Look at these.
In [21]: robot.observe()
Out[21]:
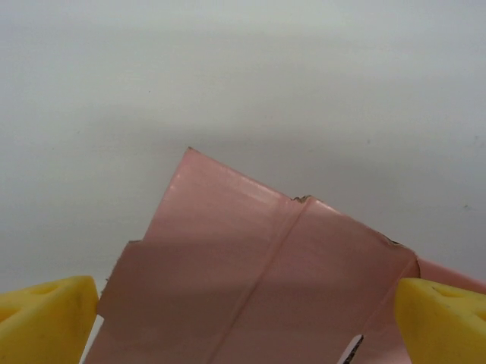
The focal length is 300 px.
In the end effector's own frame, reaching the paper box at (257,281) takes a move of four millimetres right, zero millimetres up and four millimetres forward.
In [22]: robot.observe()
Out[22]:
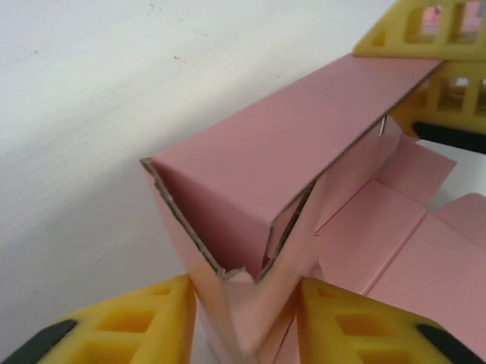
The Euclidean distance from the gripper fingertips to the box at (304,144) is fifty-two millimetres.
